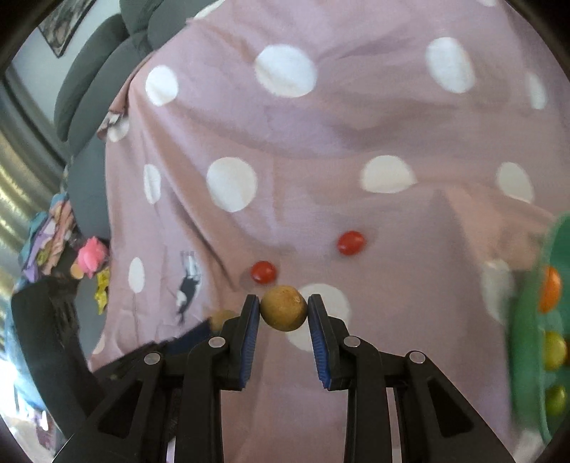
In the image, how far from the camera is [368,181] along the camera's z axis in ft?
0.80

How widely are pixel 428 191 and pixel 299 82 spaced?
18.4 centimetres

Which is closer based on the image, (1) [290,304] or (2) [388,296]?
(1) [290,304]

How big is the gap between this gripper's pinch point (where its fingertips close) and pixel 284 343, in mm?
100

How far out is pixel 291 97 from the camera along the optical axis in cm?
21.0

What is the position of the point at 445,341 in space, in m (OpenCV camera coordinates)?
(0.137, 0.083, 0.135)

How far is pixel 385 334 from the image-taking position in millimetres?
169

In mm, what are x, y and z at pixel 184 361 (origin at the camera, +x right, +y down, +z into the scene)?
(-36, 43, 66)

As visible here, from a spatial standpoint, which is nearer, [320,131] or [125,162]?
[320,131]

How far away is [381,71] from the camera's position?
0.541ft

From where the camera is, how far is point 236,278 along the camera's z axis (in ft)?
0.86

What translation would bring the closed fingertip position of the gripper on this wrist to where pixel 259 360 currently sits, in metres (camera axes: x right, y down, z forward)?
(-0.026, 0.085, 0.074)

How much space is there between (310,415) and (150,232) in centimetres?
36.3

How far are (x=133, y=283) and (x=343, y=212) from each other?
0.40 meters

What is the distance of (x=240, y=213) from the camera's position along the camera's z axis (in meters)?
0.27

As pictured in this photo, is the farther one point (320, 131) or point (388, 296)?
point (320, 131)

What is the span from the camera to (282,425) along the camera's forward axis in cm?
15.2

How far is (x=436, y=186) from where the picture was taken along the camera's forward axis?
0.626 ft

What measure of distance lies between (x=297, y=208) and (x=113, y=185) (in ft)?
1.28

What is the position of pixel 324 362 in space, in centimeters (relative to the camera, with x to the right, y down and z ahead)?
(1.5, 4.4, 7.2)

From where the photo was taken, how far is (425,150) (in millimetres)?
217

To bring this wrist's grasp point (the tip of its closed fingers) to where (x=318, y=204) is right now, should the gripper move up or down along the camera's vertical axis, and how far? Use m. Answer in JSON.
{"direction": "up", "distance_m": 0.081}

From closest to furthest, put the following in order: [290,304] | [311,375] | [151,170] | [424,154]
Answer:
[290,304]
[311,375]
[424,154]
[151,170]

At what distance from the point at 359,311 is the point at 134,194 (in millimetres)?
412

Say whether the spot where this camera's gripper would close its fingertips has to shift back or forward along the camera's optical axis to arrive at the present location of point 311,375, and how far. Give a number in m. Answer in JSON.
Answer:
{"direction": "forward", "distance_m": 0.046}

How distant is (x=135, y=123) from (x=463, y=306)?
0.50m

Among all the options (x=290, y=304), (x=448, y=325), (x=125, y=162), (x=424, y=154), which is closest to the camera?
(x=290, y=304)
